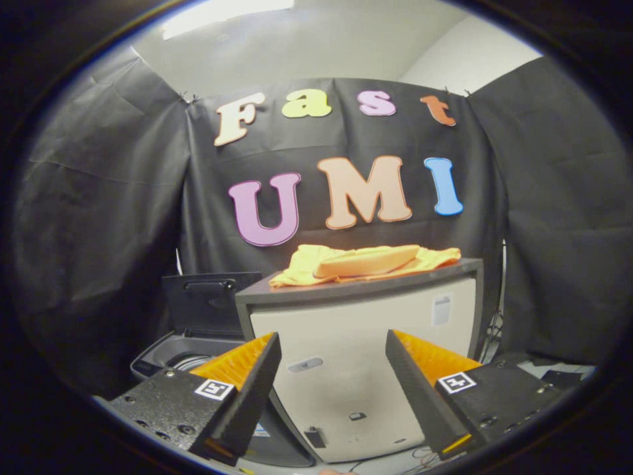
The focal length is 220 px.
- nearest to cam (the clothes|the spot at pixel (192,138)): The clothes
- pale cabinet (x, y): (357,369)
